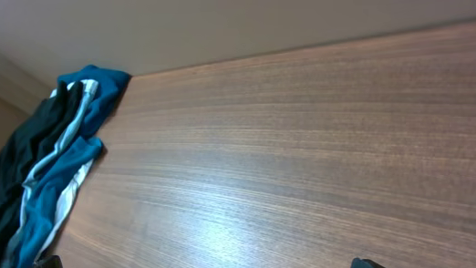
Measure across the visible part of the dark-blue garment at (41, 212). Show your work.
Real span ≈ 26.5 cm
Endpoints: (16, 255), (86, 139)
Apparent span = √((86 - 16)² + (255 - 139)²) = 135 px
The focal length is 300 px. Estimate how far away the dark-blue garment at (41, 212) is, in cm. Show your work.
Depth = focal length · real span / apparent span = 300 · 26.5 / 135 = 58.9 cm
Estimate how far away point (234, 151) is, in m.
0.43
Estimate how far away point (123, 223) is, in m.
0.50
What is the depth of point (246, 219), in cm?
37.4
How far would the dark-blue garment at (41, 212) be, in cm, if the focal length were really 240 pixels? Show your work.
Depth = focal length · real span / apparent span = 240 · 26.5 / 135 = 47.1 cm
